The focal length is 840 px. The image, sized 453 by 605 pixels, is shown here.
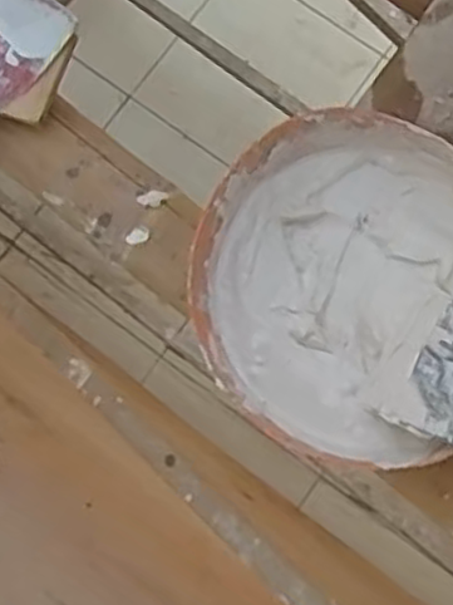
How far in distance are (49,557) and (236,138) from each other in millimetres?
1006

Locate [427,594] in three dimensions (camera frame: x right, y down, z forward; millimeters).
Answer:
(343, 489, 1475)

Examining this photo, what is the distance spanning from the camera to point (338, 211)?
475 mm

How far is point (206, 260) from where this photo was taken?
0.453 meters

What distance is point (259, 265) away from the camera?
466 millimetres

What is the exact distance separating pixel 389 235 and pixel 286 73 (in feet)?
4.318

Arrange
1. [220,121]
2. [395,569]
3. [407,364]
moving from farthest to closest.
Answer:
1. [220,121]
2. [395,569]
3. [407,364]

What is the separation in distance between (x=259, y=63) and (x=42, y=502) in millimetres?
993

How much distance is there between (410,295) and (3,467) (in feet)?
2.459

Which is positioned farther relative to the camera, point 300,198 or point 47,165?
point 47,165

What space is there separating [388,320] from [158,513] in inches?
32.96

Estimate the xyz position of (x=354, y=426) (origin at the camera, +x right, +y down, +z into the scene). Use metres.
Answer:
(0.067, 0.064, 0.449)

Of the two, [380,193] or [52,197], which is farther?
[52,197]

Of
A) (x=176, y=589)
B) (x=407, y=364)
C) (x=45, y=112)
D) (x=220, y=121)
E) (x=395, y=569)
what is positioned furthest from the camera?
(x=220, y=121)

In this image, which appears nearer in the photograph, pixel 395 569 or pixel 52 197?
pixel 52 197

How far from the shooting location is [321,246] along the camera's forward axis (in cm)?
47.2

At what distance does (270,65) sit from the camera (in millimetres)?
1708

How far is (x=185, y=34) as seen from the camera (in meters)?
1.506

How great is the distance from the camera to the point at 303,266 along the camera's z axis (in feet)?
1.545

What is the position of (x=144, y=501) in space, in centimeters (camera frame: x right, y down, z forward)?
(-10.9, 27.0, 123.1)

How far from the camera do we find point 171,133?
1.790m

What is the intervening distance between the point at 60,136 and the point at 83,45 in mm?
1263

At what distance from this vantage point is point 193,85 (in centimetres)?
171.4
